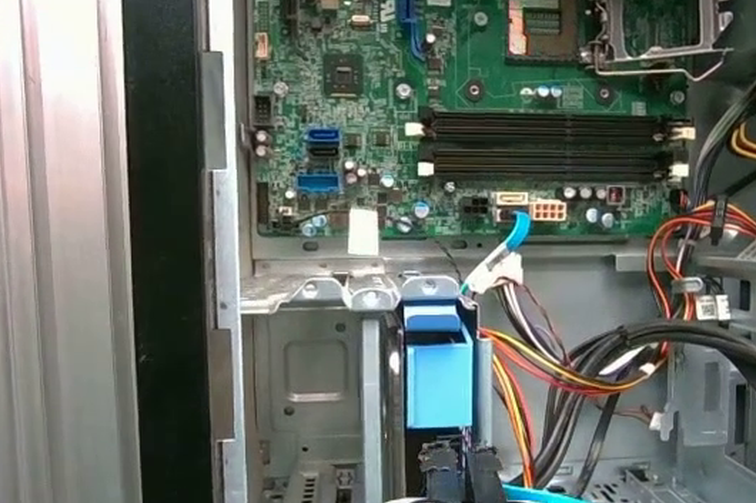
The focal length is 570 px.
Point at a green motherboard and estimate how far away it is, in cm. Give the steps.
Position in the image: (455, 22)
Edge pixels: (254, 79), (683, 79)
Span in the image = 683 - 254 = 429 px
Actual span: about 24.4 cm
Depth = focal length * actual span / span in the image = 570 * 24.4 / 429 = 32.4 cm
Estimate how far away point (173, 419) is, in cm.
15.4
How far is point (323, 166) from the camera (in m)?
0.307
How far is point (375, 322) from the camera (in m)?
0.178
